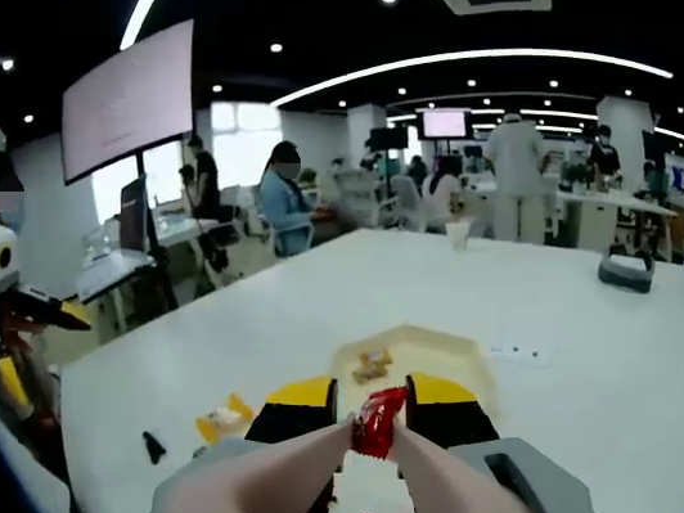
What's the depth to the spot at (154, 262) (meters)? 0.654 meters
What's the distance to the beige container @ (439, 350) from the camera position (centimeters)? 35.7 centimeters
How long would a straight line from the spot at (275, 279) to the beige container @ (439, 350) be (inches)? 19.1 inches
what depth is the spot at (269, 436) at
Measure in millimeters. 64 millimeters
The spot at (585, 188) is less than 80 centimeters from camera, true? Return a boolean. false
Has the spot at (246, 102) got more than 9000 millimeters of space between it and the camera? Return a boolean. false
